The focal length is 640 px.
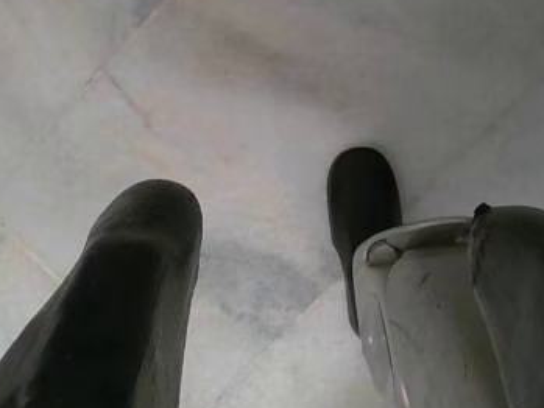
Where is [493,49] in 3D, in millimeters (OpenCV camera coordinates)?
(225, -157, 624)

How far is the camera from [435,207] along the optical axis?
64.6cm

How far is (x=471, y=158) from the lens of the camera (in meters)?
0.638

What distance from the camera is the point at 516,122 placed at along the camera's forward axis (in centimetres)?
63.2

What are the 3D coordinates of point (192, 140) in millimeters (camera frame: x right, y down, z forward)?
(-81, -65, 650)

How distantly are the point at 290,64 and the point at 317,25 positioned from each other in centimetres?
4.8

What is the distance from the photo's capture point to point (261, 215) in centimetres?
65.5

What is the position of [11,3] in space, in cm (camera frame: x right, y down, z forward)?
(-27.2, -21.0, 64.6)

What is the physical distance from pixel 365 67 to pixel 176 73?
0.194 m

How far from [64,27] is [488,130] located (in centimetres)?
45.0

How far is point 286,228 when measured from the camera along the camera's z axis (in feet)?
2.150

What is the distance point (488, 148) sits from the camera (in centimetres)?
63.6

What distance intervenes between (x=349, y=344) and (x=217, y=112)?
0.908 feet

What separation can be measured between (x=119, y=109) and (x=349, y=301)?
1.015 feet

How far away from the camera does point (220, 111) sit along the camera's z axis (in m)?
0.645

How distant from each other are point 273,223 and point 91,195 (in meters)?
0.193

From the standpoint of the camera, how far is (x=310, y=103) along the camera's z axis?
0.639 m

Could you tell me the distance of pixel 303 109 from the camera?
0.640 meters
